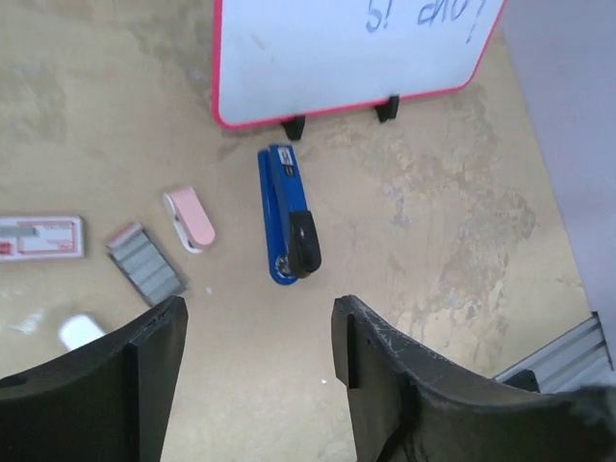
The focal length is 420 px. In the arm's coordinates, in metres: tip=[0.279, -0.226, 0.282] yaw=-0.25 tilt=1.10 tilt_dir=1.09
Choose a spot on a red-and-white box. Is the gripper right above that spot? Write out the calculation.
Red-and-white box: at (26, 238)
Spot straight below the gripper: (154, 318)
Gap right in the picture ≈ -0.112 m
Gap up in the picture ≈ 0.063 m
Picture right, in the arm's axes = (cos(yaw), sin(yaw)) = (cos(-0.25), sin(-0.25)) = (0.969, -0.247)
Picture up, in the arm's axes = (-sin(yaw), cos(yaw)) = (0.247, 0.969)
Move = gap right × picture right + gap up × picture up = -0.112 × (0.969, -0.247) + 0.063 × (0.247, 0.969) = (-0.093, 0.089) m
Goal = tip + move = (0.279, -0.226) + (-0.093, 0.089) = (0.186, -0.137) m
Distance to move = √((-0.093)² + 0.089²) = 0.129 m
Lined up (within 0.02 m)? 0.129 ≥ 0.02, so no
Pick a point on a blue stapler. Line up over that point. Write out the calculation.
Blue stapler: at (293, 244)
Spot straight below the gripper: (154, 318)
Gap right in the picture ≈ 0.121 m
Gap up in the picture ≈ 0.073 m
Picture right, in the arm's axes = (cos(yaw), sin(yaw)) = (cos(-0.25), sin(-0.25)) = (0.969, -0.247)
Picture up, in the arm's axes = (-sin(yaw), cos(yaw)) = (0.247, 0.969)
Move = gap right × picture right + gap up × picture up = 0.121 × (0.969, -0.247) + 0.073 × (0.247, 0.969) = (0.135, 0.041) m
Goal = tip + move = (0.279, -0.226) + (0.135, 0.041) = (0.414, -0.185) m
Distance to move = √(0.135² + 0.041²) = 0.141 m
Lined up before the move (within 0.02 m)? 0.141 ≥ 0.02, so no
